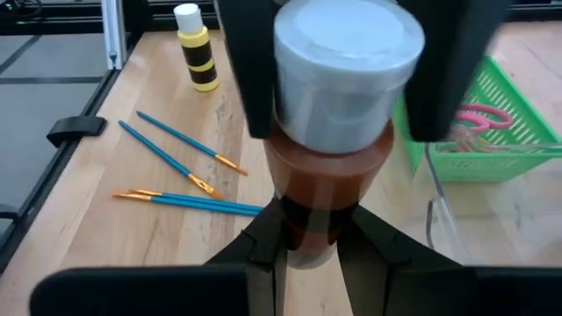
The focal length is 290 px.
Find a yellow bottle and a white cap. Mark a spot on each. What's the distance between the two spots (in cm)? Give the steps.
Yellow bottle: pixel (191, 32), depth ≈ 31.4 cm
White cap: pixel (184, 13), depth ≈ 30.1 cm
Difference across the image ≈ 1.4 cm
Depth difference = 31.4 - 30.1 = 1.3 cm
Distance = sqrt(difference across the image^2 + depth difference^2) = sqrt(1.4^2 + 1.3^2) = 1.9 cm
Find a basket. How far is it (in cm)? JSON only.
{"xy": [461, 167], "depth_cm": 24.7}
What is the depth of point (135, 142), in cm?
32.0
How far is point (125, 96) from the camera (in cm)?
37.3
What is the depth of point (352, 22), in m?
0.051
